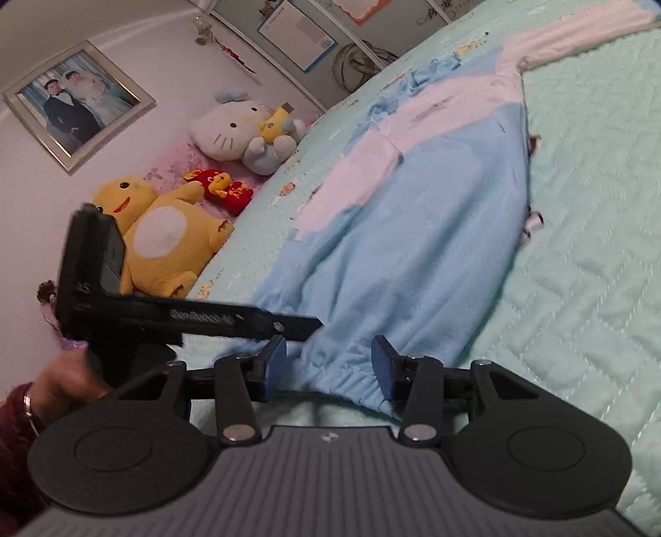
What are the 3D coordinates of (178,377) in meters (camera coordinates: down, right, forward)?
(0.030, -0.043, 0.075)

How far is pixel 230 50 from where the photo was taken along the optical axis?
1839 millimetres

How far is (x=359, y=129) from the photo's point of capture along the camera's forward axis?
562mm

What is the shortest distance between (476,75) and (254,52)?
8.357 ft

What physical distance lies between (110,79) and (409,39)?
206.1 cm

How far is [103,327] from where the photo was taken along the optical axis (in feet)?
0.49

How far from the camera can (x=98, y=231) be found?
6.38 inches

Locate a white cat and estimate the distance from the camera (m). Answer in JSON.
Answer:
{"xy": [231, 128], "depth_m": 1.358}

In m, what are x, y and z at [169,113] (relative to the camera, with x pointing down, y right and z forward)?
(-0.960, -1.003, 1.525)

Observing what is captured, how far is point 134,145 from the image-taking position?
1356 mm

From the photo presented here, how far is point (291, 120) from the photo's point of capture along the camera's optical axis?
4.669 ft

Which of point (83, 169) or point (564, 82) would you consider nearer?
point (564, 82)

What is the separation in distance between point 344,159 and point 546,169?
0.38 meters

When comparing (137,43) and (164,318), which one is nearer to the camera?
(164,318)

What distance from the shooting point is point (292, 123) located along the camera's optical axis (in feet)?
4.67

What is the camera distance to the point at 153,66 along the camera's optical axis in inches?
58.51

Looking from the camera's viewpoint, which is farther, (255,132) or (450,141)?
(255,132)

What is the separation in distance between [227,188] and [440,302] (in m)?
1.39
